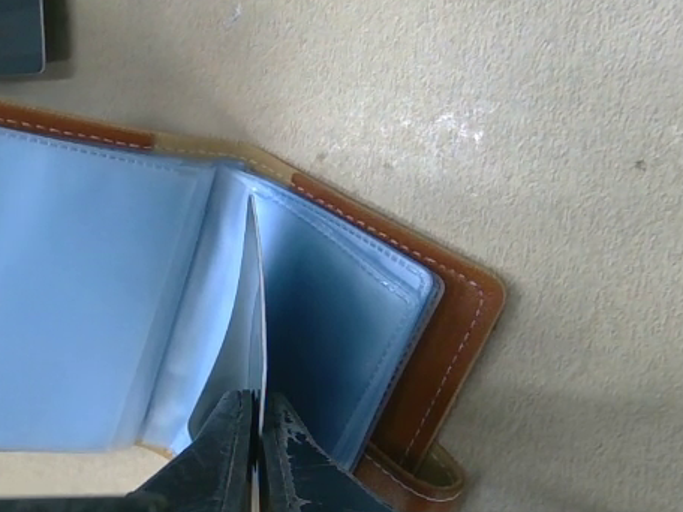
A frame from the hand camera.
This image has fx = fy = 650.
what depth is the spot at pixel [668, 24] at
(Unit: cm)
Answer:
12.1 centimetres from the camera.
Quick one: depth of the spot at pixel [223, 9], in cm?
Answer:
It's about 16.9 centimetres away.
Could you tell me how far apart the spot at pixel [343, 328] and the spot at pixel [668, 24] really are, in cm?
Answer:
About 8.2 centimetres.
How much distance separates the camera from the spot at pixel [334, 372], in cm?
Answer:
Its depth is about 14.6 centimetres.
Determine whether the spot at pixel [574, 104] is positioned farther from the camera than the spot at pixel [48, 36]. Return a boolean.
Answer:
False
